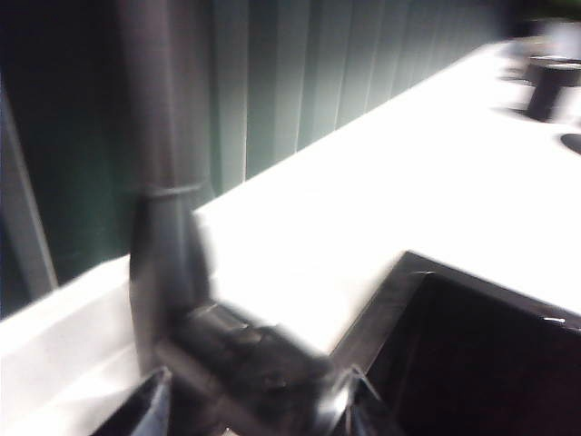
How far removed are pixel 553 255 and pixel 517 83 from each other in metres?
0.81

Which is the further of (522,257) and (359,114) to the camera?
(359,114)

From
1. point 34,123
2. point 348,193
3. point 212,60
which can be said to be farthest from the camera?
point 348,193

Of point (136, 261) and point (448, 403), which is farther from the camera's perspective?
point (448, 403)

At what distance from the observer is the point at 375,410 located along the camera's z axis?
0.08 meters

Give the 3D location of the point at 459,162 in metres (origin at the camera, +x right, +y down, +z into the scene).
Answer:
(0.228, -0.081, 0.585)

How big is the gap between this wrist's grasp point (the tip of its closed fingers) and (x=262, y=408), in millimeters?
53

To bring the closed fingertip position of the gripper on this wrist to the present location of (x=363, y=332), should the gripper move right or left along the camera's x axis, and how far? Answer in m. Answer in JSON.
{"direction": "right", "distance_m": 0.054}

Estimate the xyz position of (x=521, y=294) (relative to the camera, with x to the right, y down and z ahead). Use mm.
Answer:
(182, 62, 339)

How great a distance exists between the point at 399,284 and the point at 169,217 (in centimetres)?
23.4

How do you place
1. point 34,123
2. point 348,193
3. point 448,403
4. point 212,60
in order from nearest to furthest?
point 34,123 → point 212,60 → point 448,403 → point 348,193

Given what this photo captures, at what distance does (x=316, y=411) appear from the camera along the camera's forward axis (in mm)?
142

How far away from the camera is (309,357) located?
152mm

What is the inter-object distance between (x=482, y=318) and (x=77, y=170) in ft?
1.02

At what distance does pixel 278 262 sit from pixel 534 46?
1005mm

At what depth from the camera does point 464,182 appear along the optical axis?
0.53 meters

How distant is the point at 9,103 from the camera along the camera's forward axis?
0.17 metres

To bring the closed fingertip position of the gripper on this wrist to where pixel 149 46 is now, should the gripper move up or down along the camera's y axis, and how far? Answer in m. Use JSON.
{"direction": "up", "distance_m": 0.089}

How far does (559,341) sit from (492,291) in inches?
2.28

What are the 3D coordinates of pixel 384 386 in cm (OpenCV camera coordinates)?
(7.3, 14.2, 35.0)

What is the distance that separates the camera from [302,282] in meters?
0.33

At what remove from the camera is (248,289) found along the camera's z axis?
0.32 meters

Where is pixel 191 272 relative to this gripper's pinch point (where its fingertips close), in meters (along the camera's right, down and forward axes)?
(-0.032, -0.018, 0.062)

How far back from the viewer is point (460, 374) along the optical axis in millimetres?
368

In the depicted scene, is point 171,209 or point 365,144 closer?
point 171,209

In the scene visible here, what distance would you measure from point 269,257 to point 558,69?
27.14 inches

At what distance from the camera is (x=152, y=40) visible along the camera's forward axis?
4.82 inches
